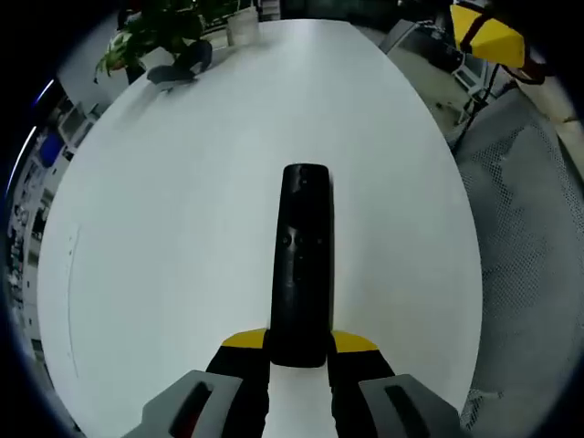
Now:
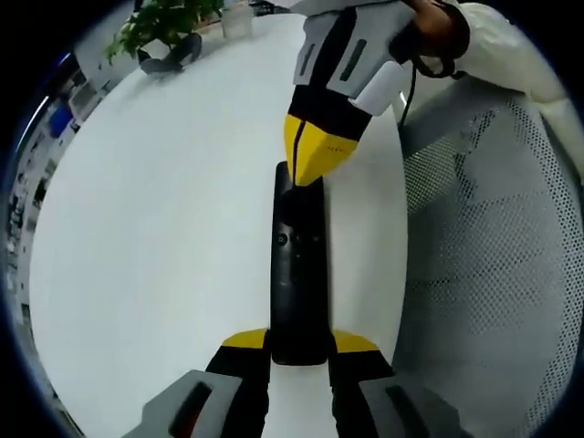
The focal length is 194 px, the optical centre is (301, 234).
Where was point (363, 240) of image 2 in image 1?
[451, 249]
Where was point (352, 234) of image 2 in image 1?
[444, 245]
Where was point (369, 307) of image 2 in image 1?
[461, 301]
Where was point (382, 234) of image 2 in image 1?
[460, 241]
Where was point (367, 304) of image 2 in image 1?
[460, 299]
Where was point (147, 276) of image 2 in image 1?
[243, 327]
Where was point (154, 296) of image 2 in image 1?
hidden
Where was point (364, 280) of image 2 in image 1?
[456, 281]
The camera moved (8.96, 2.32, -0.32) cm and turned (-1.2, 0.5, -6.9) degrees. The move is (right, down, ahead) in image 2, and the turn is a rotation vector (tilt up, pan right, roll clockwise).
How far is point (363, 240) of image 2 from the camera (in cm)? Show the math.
Match in image 1: (451, 249)
Lens distortion: too large to triangulate
Depth by eye ~ 14.8 cm
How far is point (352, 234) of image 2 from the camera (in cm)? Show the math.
Match in image 1: (444, 245)
Lens distortion: too large to triangulate
Depth by eye ~ 14.9 cm
